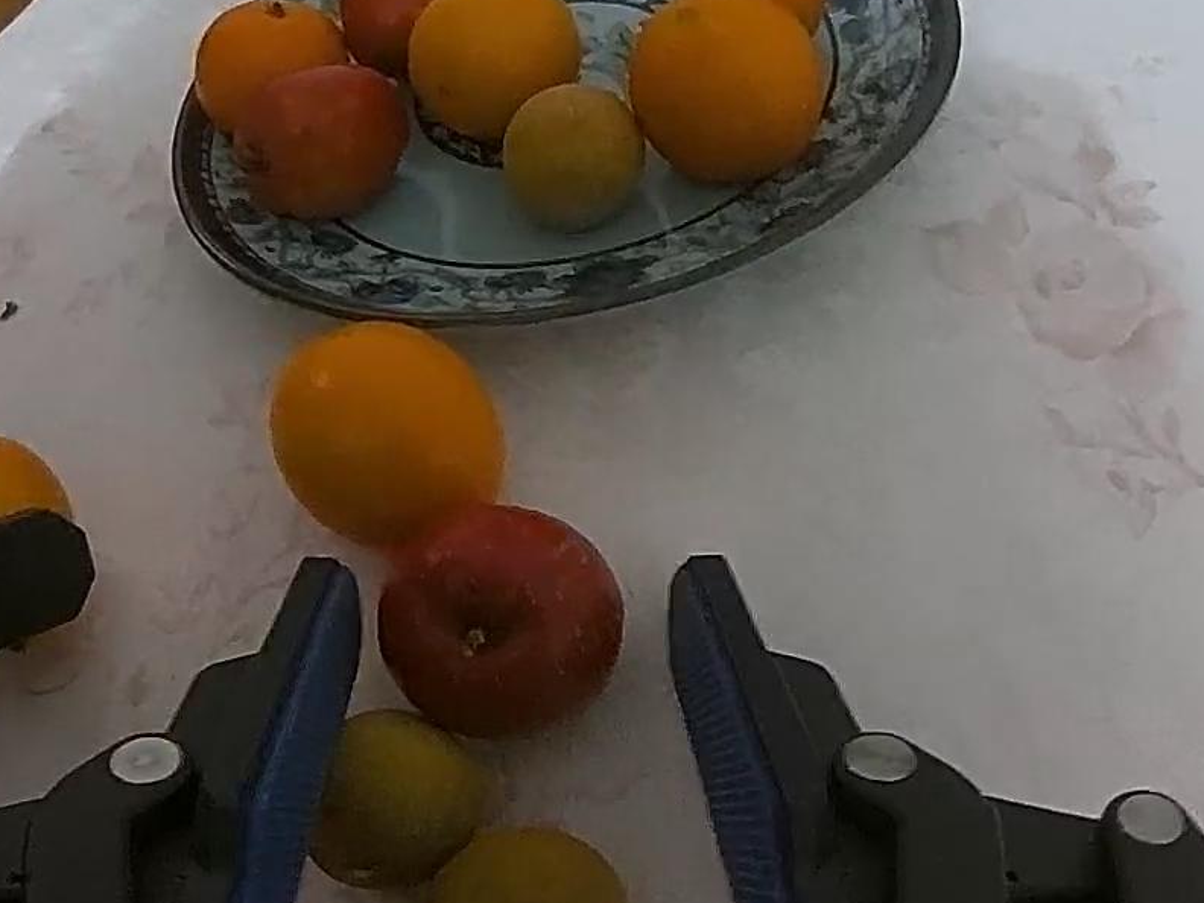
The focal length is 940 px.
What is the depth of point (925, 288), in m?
0.15
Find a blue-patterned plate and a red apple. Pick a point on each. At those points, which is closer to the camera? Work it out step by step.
Blue-patterned plate: at (899, 82), depth ≈ 16.5 cm
Red apple: at (503, 617), depth ≈ 10.6 cm
Depths: 10.6 < 16.5
Closer: red apple
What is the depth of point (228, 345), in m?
0.18
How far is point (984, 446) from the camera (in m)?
0.13
